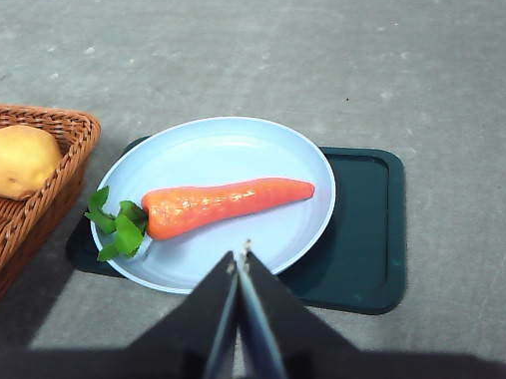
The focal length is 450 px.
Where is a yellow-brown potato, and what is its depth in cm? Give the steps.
Location: (14, 161)
Endpoints: (5, 198), (23, 125)
Size in the image = sqrt((23 - 5)**2 + (198 - 125)**2) = 75 px
Real size ~ 6.5 cm
Depth = focal length * real size / size in the image = 450 * 6.5 / 75 = 39.0 cm
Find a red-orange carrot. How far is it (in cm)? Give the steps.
Location: (226, 203)
Endpoints: (148, 217), (312, 184)
Size in the image = sqrt((312 - 148)**2 + (217 - 184)**2) = 167 px
Real size ~ 13.4 cm
Depth = focal length * real size / size in the image = 450 * 13.4 / 167 = 36.1 cm
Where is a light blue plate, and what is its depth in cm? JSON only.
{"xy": [212, 152], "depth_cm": 42.4}
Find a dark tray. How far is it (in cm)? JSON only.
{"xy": [365, 238], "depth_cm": 34.6}
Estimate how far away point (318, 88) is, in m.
0.51
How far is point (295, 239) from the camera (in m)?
0.34
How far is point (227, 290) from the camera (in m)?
0.10
